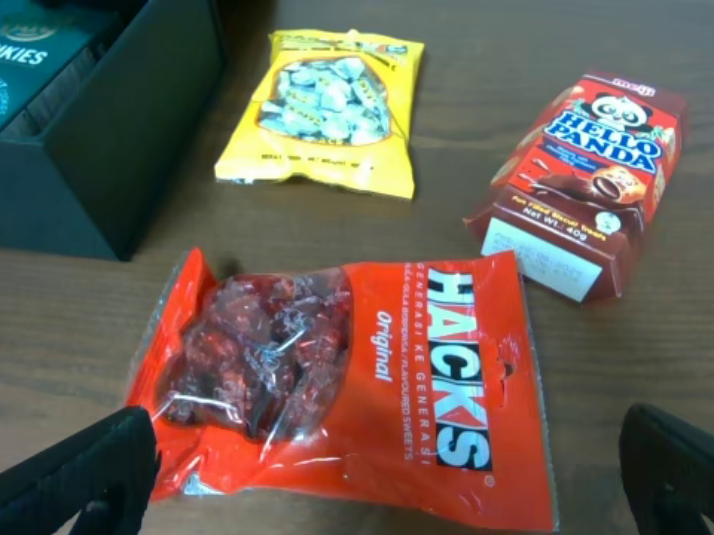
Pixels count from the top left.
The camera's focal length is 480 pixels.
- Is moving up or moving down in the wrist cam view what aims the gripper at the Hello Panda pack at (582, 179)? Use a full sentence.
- For pointing at the Hello Panda pack at (582, 179), the required shift in the wrist image is up.
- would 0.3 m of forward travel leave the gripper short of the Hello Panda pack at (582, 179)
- No
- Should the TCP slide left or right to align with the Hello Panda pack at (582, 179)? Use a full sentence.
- The lateral correction needed for the Hello Panda pack at (582, 179) is to the right.
